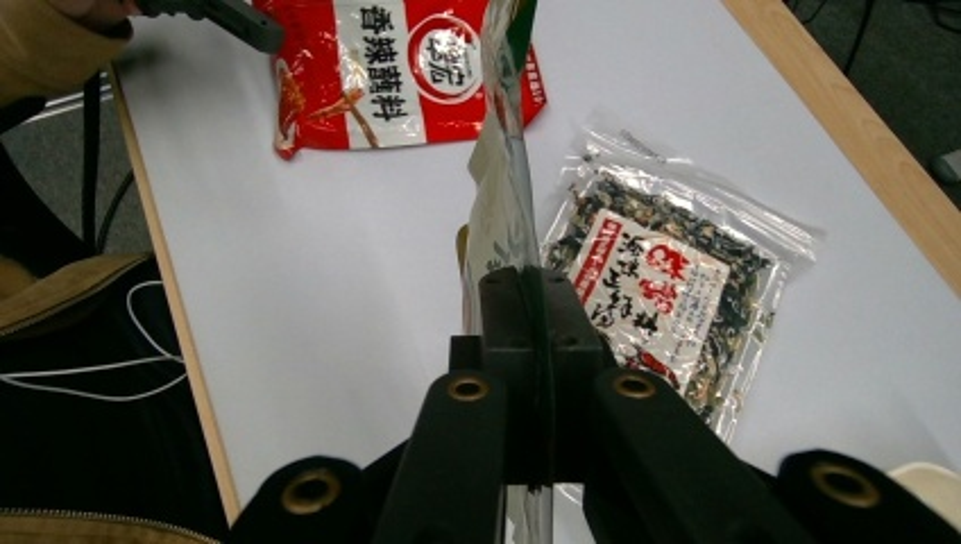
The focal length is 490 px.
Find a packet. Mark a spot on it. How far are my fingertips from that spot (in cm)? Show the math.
Where the fingertips would meet: pixel (519, 301), depth ≈ 11.2 cm
Packet: pixel (678, 257), depth ≈ 34.1 cm
Ahead = object depth - fingertip depth = 34.1 - 11.2 = 22.9 cm
Right of the fingertips ≈ 12.9 cm
Down from the fingertips ≈ -1.7 cm
Distance = sqrt(ahead^2 + right^2 + down^2) = sqrt(22.9^2 + 12.9^2 + (-1.7)^2) = 26.3 cm
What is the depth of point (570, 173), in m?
0.376
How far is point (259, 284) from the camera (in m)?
0.341
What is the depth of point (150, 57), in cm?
39.9
